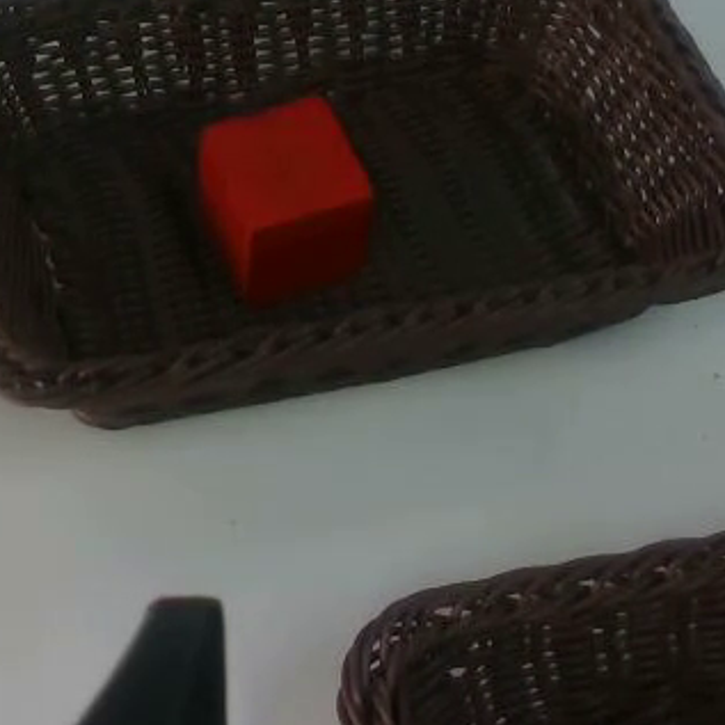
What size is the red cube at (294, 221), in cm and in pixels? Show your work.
Real size ≈ 6.8 cm
Opposite edges: (261, 113), (315, 288)
Size in the image = √((315 − 261)² + (288 − 113)²) = 183 px
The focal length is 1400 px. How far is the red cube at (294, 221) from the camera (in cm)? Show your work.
Distance from the camera = focal length × real size / size in the image = 1400 × 6.8 / 183 = 52.0 cm
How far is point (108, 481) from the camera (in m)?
0.499
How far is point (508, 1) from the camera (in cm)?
59.2
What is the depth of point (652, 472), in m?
0.513
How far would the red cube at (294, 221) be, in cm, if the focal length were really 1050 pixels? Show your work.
Distance from the camera = focal length × real size / size in the image = 1050 × 6.8 / 183 = 39.0 cm
